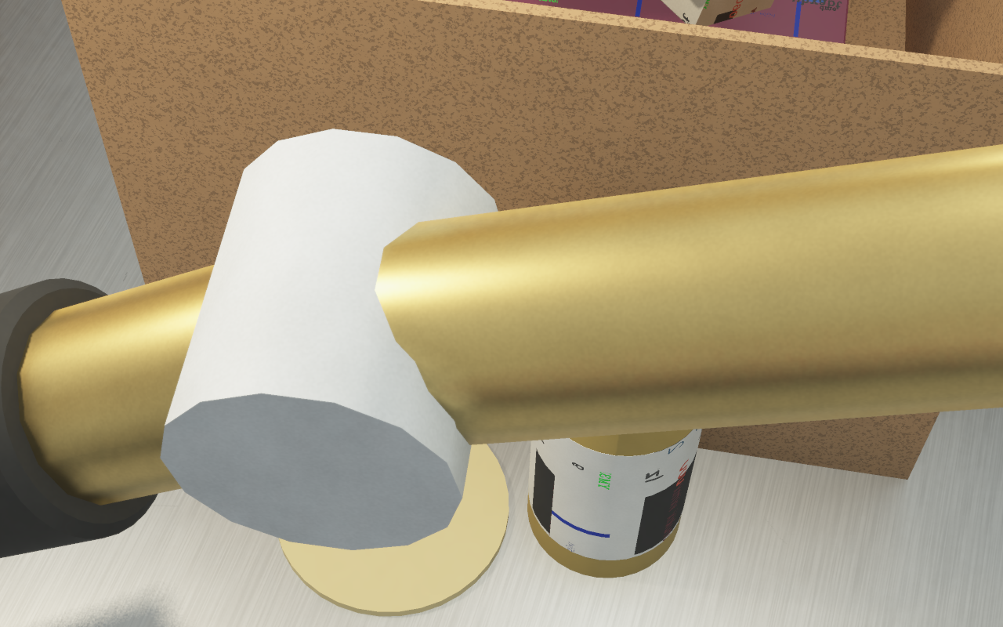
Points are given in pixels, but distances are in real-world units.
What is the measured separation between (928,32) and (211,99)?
34.3 cm

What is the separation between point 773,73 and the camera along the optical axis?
1.420 feet

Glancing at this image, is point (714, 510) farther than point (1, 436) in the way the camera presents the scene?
Yes

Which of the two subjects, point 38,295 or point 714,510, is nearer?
point 38,295

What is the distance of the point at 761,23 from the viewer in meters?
0.65

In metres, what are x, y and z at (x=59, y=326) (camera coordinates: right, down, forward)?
(-0.097, 0.003, 0.332)

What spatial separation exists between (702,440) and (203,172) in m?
0.22

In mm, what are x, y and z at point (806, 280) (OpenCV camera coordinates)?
(52, -6, 258)

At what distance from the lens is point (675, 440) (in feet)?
1.63

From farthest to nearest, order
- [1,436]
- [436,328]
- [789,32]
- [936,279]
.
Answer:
[789,32] > [1,436] > [436,328] > [936,279]

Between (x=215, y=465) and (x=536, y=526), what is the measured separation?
28.5 centimetres

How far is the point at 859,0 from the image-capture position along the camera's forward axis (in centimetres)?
75.0

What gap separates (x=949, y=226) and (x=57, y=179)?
51.1 centimetres

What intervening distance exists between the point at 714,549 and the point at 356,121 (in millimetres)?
220

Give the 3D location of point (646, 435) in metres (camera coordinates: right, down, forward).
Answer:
(0.047, 0.039, 0.486)

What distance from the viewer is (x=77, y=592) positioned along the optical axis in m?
0.56

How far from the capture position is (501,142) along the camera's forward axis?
18.74 inches

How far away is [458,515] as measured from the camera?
22.81 inches

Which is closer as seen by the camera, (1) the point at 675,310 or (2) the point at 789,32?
(1) the point at 675,310

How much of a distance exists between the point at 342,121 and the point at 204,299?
184 millimetres

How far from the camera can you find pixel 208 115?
19.25 inches

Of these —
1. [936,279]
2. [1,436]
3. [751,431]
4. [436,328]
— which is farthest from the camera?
[751,431]

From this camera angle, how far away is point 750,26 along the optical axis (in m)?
0.65
